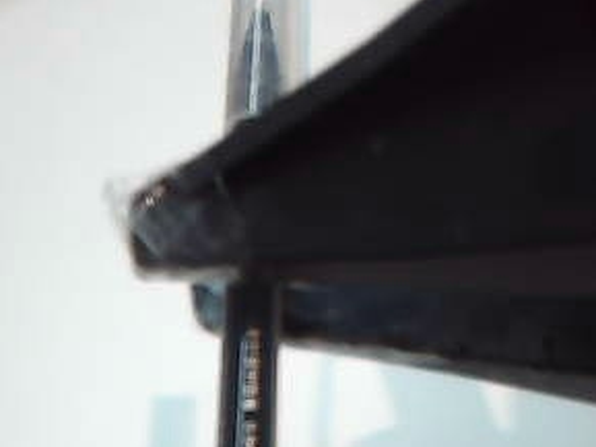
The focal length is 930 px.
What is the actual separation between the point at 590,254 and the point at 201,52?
337 millimetres

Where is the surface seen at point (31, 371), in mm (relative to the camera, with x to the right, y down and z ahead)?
(-87, 49, 307)

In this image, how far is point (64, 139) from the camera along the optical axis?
1.251 feet

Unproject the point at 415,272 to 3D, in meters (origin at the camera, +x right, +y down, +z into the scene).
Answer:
(0.014, 0.006, 0.110)

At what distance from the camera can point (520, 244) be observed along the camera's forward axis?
0.099m

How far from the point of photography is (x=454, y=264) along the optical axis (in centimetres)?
10.6

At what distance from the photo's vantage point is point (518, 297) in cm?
12.9

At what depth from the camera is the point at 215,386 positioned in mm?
302

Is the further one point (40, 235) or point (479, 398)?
point (40, 235)

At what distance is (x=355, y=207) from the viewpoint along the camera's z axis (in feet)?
0.360

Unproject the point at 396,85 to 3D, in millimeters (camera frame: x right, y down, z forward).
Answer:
(12, -16, 112)

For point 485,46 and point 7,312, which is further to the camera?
point 7,312

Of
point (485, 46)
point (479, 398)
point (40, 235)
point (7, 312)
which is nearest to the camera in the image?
point (485, 46)

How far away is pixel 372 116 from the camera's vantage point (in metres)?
0.113

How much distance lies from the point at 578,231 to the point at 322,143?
34 millimetres

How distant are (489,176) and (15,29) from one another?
1.208 feet

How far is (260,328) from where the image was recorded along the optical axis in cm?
12.0

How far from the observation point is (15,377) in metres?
0.305

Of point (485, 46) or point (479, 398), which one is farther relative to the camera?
point (479, 398)

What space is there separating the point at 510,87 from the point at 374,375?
20.9 cm

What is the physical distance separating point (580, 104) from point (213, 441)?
0.696ft

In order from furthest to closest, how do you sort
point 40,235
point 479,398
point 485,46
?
point 40,235 > point 479,398 > point 485,46

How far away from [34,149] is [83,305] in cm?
8.4
